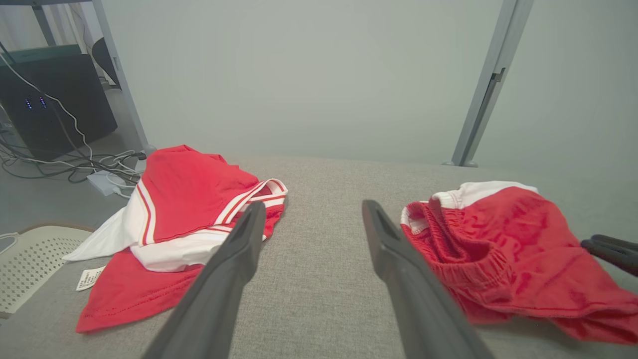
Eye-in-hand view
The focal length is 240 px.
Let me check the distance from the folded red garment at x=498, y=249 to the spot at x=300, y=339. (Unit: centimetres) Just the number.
16.0
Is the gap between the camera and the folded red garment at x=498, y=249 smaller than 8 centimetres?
No.
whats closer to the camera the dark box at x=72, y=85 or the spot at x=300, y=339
spot at x=300, y=339
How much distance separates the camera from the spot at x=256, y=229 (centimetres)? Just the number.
9.0
